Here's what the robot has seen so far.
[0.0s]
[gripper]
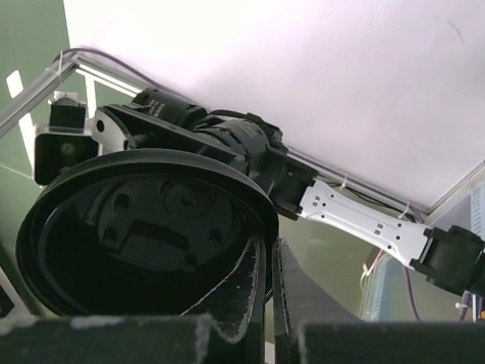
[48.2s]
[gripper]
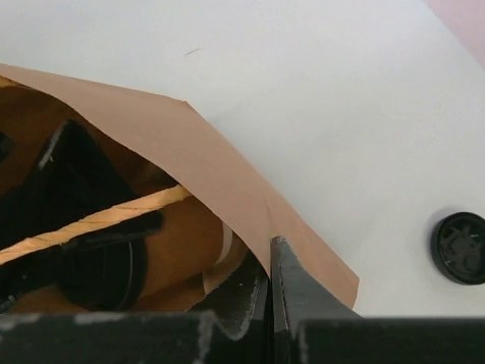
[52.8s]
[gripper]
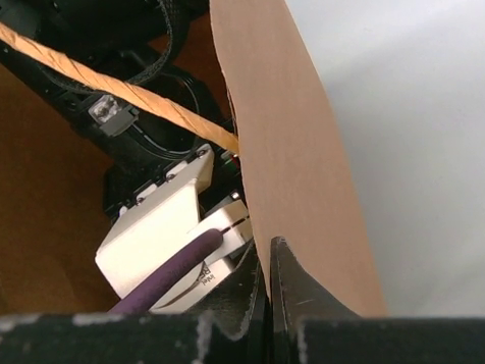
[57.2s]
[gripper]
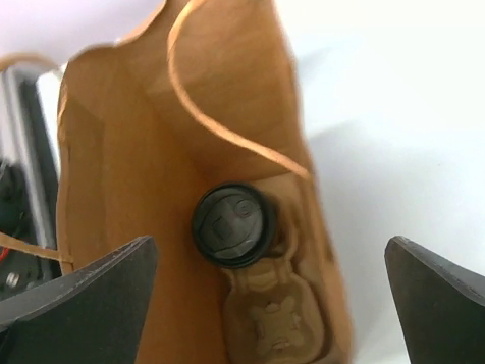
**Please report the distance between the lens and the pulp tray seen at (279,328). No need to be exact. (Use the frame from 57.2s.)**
It's roughly 439 mm from the lens.

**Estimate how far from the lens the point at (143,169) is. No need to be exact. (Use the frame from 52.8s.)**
It's roughly 238 mm from the lens.

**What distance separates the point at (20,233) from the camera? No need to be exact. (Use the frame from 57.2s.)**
589 mm from the camera.

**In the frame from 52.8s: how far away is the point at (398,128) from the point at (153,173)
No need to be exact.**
My estimate is 274 mm.

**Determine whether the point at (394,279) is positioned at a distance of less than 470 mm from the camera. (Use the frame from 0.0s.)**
nope

